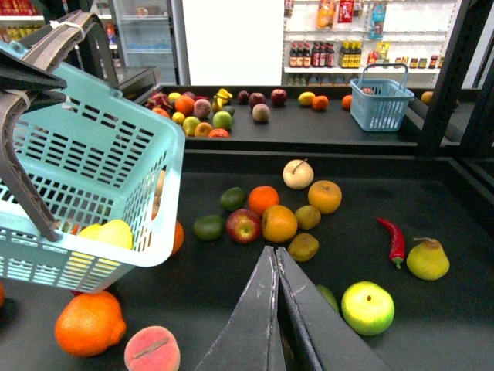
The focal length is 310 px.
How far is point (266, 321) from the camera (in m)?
0.066
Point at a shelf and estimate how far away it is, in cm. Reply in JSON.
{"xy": [448, 209], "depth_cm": 84.8}
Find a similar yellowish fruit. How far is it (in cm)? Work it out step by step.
Pixel: (308, 217)
Edge pixels: (305, 206), (311, 228)
Size in pixels = sqrt((311 - 305)**2 + (228 - 206)**2) = 23 px
True size ~ 5.8 cm
Depth = focal length * true size / size in pixels = 310 * 5.8 / 23 = 78.2 cm
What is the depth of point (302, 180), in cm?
91.5
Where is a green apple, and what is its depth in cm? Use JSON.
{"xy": [368, 307], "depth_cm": 50.8}
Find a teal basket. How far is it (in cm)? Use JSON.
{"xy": [93, 154], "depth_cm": 56.5}
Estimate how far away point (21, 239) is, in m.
0.309
